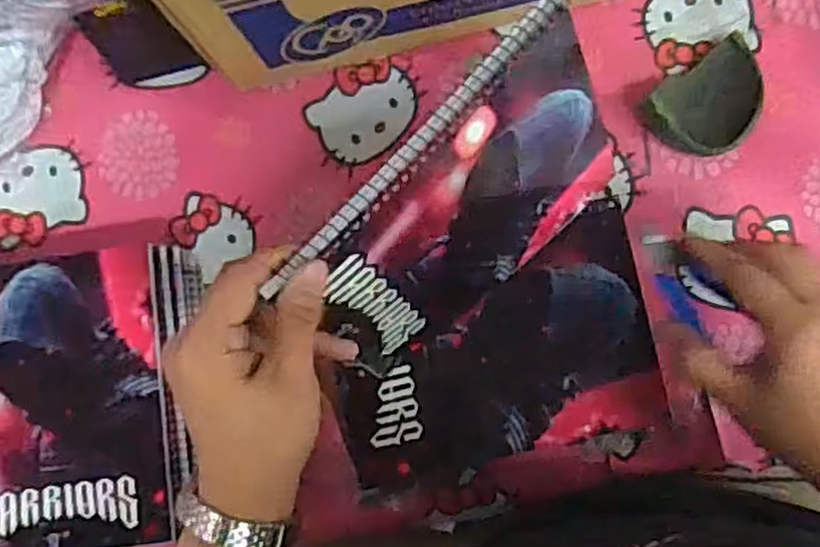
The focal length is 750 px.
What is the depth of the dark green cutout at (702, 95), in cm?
52.4
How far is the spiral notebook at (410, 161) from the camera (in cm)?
41.1
